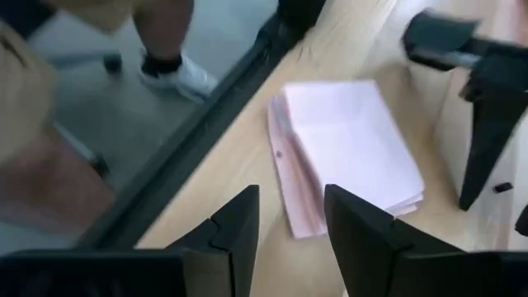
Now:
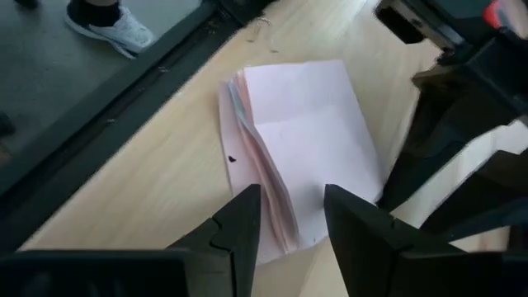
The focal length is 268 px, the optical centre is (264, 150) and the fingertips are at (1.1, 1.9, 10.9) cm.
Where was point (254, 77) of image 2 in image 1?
[294, 94]
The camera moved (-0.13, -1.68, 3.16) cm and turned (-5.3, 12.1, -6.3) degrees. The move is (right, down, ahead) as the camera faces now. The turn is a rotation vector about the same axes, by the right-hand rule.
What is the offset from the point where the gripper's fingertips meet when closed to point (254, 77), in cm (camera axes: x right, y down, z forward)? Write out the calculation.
Same point in image 1: (294, 94)
Lens distortion: small
With the camera's turn undone = (294, 94) rotated by (5.3, -12.1, 6.3) degrees = (245, 68)
Shift in x = 245 - 254 = -9 px, too small to triangulate
Depth by eye: about 12.0 cm
Right of the camera = (x - centre x) * depth / focal length = (254 - 264) * 12.0 / 268 = -0.4 cm
Down from the camera = (y - centre y) * depth / focal length = (77 - 150) * 12.0 / 268 = -3.3 cm
From the fingertips = (right, down, depth) - fingertips = (-0.4, -3.3, 12.0) - (1.1, 1.9, 10.9) = (-1.5, -5.2, 1.1) cm
Between the fingers? no
